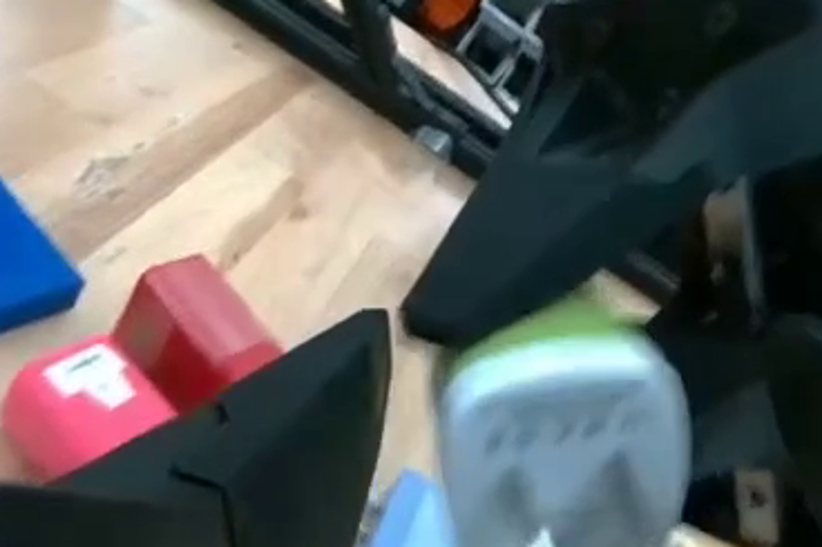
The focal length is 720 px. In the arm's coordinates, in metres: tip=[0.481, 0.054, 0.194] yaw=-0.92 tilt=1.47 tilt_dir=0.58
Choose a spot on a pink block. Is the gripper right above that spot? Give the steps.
Pink block: at (81, 409)
Going straight down, the gripper lands at: (576, 335)
Offset right in the image ≈ -0.069 m
Offset up in the image ≈ 0.075 m (measured parallel to the ground, though from here the point appears below the landing spot)
Image right, in the arm's axes = (cos(yaw), sin(yaw)) = (cos(-0.92), sin(-0.92)) = (0.606, -0.796)
Image up, in the arm's axes = (-sin(yaw), cos(yaw)) = (0.796, 0.606)
Move = offset right × image right + offset up × image up = -0.069 × (0.606, -0.796) + 0.075 × (0.796, 0.606) = (0.018, 0.100) m
New position = tip + move = (0.481, 0.054) + (0.018, 0.100) = (0.499, 0.154) m
Length of the move = √(0.018² + 0.100²) = 0.102 m
Lined up (within 0.02 m)? 0.102 ≥ 0.02, so no
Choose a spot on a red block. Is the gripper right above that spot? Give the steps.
Red block: at (195, 327)
Going straight down, the gripper lands at: (576, 335)
Offset right in the image ≈ -0.053 m
Offset up in the image ≈ 0.112 m
Image right, in the arm's axes = (cos(yaw), sin(yaw)) = (cos(-0.92), sin(-0.92)) = (0.606, -0.796)
Image up, in the arm's axes = (-sin(yaw), cos(yaw)) = (0.796, 0.606)
Move = offset right × image right + offset up × image up = -0.053 × (0.606, -0.796) + 0.112 × (0.796, 0.606) = (0.057, 0.110) m
New position = tip + move = (0.481, 0.054) + (0.057, 0.110) = (0.538, 0.164) m
Length of the move = √(0.057² + 0.110²) = 0.124 m
Lined up (within 0.02 m)? 0.124 ≥ 0.02, so no
